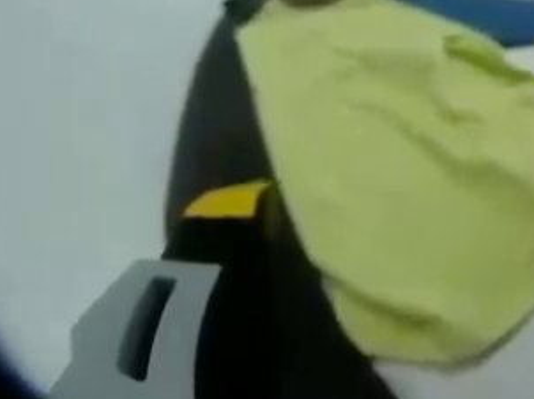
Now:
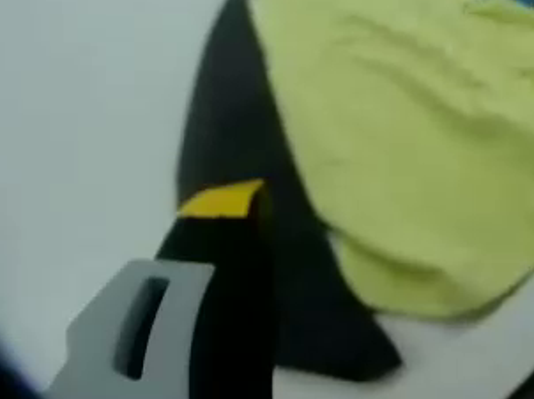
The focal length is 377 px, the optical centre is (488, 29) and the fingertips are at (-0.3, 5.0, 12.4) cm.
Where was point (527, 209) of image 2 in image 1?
[521, 252]
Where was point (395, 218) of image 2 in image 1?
[389, 264]
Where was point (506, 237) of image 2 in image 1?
[501, 280]
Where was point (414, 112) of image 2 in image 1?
[404, 152]
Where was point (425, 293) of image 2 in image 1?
[422, 340]
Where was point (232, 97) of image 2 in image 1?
[220, 135]
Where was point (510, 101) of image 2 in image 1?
[499, 140]
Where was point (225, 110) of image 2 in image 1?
[213, 148]
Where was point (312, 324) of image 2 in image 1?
[310, 371]
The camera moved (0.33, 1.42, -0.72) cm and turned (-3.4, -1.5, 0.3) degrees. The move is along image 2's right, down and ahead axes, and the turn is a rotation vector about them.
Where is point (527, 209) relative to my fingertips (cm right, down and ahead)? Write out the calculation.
In image 1: (521, 252)
Lens distortion: too large to triangulate
Depth by eye ≈ 23.6 cm
Right of the camera ≈ 2.7 cm
Down from the camera ≈ 12.3 cm
From the fingertips = (right, down, depth) - fingertips = (2.7, 12.3, 23.6) - (-0.3, 5.0, 12.4) = (3.0, 7.3, 11.2) cm
Between the fingers? no
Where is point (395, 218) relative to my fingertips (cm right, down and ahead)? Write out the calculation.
In image 1: (389, 264)
Lens distortion: too large to triangulate
Depth by eye ≈ 20.5 cm
Right of the camera ≈ -5.7 cm
Down from the camera ≈ 11.6 cm
From the fingertips = (right, down, depth) - fingertips = (-5.7, 11.6, 20.5) - (-0.3, 5.0, 12.4) = (-5.4, 6.6, 8.1) cm
Between the fingers? no
